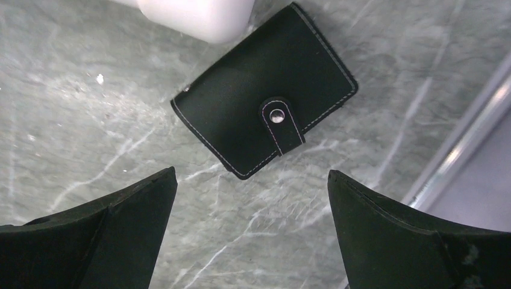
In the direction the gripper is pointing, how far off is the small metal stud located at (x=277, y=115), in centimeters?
About 4.1 cm, forward only.

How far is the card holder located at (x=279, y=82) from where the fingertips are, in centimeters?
approx 6.3 cm

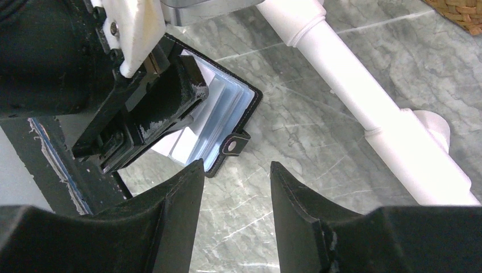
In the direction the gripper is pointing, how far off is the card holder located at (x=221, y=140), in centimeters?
About 7.0 cm, forward only.

